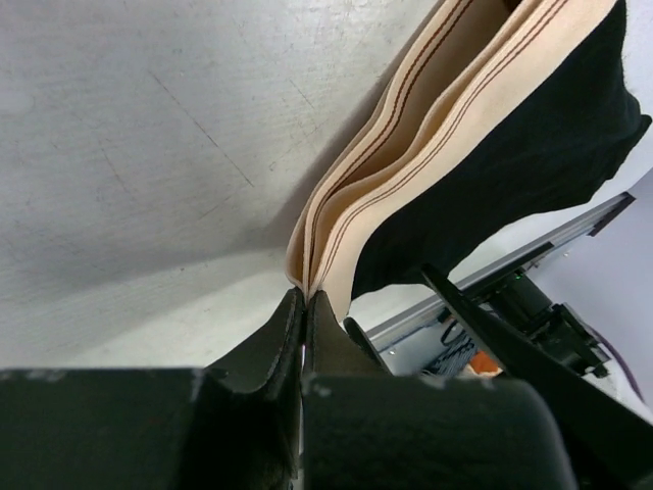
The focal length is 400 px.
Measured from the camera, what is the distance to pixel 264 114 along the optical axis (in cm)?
10.7

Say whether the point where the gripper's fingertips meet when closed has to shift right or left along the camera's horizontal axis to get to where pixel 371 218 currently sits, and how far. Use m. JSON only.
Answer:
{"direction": "right", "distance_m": 0.022}

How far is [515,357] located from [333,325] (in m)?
0.11

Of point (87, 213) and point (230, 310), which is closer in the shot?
point (87, 213)

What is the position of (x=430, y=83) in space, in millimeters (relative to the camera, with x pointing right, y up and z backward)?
(33, 53, -126)

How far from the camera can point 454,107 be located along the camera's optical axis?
12.2 centimetres

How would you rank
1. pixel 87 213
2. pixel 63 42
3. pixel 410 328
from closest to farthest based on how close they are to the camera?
pixel 63 42, pixel 87 213, pixel 410 328

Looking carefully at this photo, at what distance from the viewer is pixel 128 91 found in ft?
0.27

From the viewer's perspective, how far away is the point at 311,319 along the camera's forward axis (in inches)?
4.30

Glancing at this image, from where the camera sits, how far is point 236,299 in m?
0.17

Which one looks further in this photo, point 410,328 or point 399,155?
point 410,328

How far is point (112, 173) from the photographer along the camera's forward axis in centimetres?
9.4

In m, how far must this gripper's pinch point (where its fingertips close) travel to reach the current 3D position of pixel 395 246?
0.08

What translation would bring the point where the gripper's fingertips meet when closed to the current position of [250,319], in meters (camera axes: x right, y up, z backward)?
(-0.031, -0.017, -0.049)

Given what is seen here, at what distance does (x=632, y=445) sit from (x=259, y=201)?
0.505ft

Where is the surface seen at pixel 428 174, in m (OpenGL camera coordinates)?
(0.036, 0.026, -0.138)

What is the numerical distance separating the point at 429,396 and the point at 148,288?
0.12m

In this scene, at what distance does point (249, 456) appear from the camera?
0.05 meters

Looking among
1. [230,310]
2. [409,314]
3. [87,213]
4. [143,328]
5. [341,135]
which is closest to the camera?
[87,213]

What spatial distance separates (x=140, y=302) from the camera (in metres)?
0.14

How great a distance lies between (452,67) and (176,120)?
0.09m

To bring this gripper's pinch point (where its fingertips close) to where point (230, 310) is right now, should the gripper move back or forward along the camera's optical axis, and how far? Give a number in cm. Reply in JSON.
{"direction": "forward", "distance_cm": 3.0}

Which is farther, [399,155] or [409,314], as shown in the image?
[409,314]

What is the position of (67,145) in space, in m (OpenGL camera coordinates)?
(-0.054, 0.022, -0.083)

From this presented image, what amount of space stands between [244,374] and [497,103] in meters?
0.11

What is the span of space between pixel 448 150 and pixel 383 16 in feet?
0.16

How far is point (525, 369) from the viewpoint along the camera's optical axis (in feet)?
0.55
